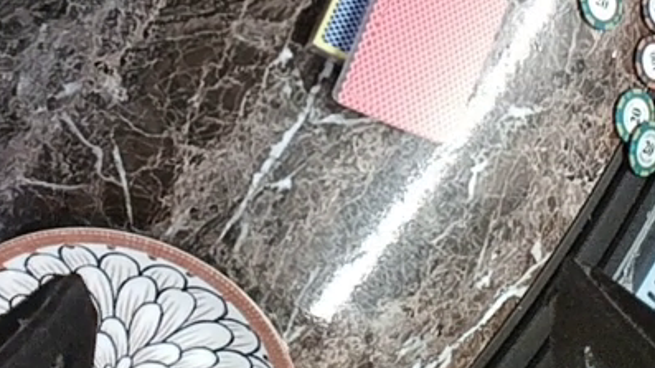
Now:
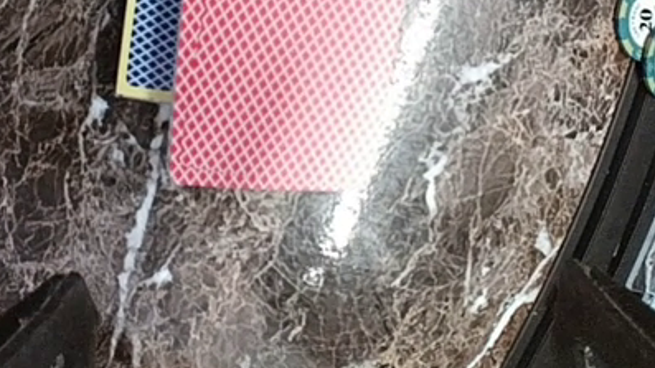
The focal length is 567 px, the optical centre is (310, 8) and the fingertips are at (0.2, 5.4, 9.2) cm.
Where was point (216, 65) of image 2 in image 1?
[385, 39]
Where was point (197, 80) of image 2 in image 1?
[372, 43]
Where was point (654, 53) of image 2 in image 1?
[637, 139]
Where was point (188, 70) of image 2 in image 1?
[369, 36]
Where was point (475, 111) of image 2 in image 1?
[512, 137]
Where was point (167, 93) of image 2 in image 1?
[344, 52]
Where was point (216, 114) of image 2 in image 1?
[376, 67]
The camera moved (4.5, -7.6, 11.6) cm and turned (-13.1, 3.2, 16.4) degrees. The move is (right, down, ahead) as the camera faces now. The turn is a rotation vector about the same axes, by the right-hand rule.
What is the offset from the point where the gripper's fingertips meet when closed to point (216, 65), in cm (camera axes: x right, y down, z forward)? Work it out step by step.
Match in image 1: (385, 39)
Lens distortion: small
With the camera's turn undone = (385, 39) rotated by (13.1, -3.2, -16.4) degrees = (341, -108)
Parallax in y = -108 - 65 = -173 px
Pixels from centre = -108 - 8 = -116 px
Depth = (focal length * move down - pixels from centre * move ahead) / parallax = (567 * (-7.6) - (-116) * 11.6) / (-173) = (-4309.2 - (-1345.6)) / (-173) = -2963.6 / (-173) = 17.1 cm
Right of the camera = (x - centre x) * depth / focal length = (216 - 310) * 17.1 / 567 = -2.8 cm
Down from the camera = (y - centre y) * depth / focal length = (65 - 8) * 17.1 / 567 = 1.7 cm
From the fingertips = (right, down, depth) - fingertips = (-2.8, 1.7, 17.1) - (0.2, 5.4, 9.2) = (-3.0, -3.7, 7.9) cm
Between the fingers? no
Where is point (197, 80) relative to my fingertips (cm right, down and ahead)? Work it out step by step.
Match in image 1: (372, 43)
Lens distortion: small
With the camera's turn undone = (372, 43) rotated by (13.1, -3.2, -16.4) degrees = (330, -100)
Parallax in y = -100 - 80 = -180 px
Pixels from centre = -100 - 8 = -108 px
Depth = (focal length * move down - pixels from centre * move ahead) / parallax = (567 * (-7.6) - (-108) * 11.6) / (-180) = (-4309.2 - (-1252.8)) / (-180) = -3056.4 / (-180) = 17.0 cm
Right of the camera = (x - centre x) * depth / focal length = (197 - 310) * 17.0 / 567 = -3.4 cm
Down from the camera = (y - centre y) * depth / focal length = (80 - 8) * 17.0 / 567 = 2.2 cm
From the fingertips = (right, down, depth) - fingertips = (-3.4, 2.2, 17.0) - (0.2, 5.4, 9.2) = (-3.6, -3.2, 7.8) cm
Between the fingers? no
